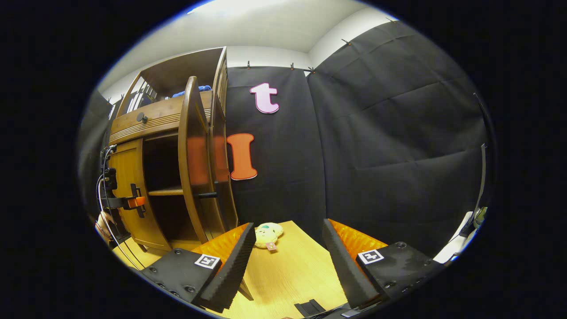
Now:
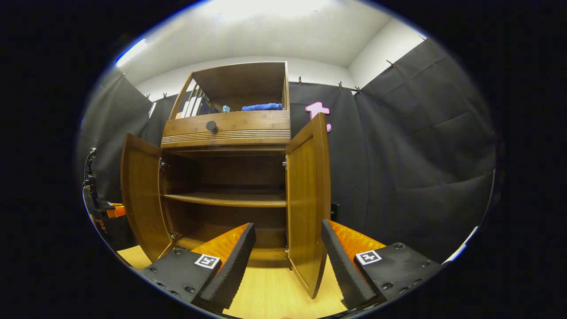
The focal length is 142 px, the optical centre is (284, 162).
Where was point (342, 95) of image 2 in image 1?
[292, 75]
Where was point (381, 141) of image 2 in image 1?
[334, 119]
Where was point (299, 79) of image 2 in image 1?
[248, 64]
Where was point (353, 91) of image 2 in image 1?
[306, 71]
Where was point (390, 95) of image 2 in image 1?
[344, 70]
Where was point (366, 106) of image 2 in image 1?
[318, 84]
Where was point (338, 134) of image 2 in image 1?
[286, 113]
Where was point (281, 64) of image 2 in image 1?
[219, 49]
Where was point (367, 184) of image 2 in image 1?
[323, 165]
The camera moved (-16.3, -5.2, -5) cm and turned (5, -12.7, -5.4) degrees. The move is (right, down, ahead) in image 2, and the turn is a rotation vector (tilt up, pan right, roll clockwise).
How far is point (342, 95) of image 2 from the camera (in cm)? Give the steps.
Match in image 1: (292, 75)
Lens distortion: too large to triangulate
Depth by eye ~ 117.7 cm
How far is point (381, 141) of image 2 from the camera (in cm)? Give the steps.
Match in image 1: (334, 119)
Lens distortion: too large to triangulate
Depth by eye ~ 91.3 cm
